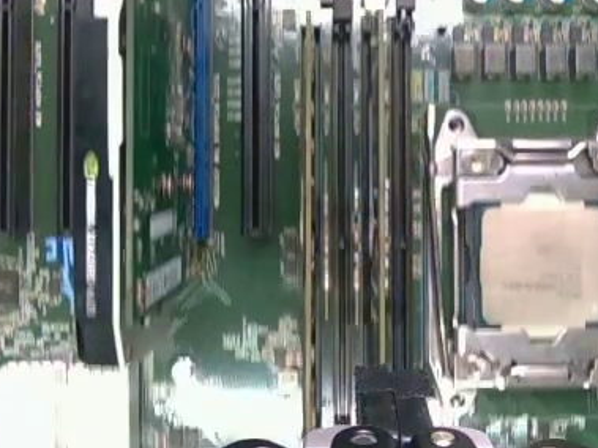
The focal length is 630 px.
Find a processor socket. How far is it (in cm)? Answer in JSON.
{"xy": [538, 264], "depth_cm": 20.8}
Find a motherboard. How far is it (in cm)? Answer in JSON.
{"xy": [245, 369], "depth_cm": 21.2}
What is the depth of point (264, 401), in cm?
21.2
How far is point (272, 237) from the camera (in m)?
0.213
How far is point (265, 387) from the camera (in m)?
0.212
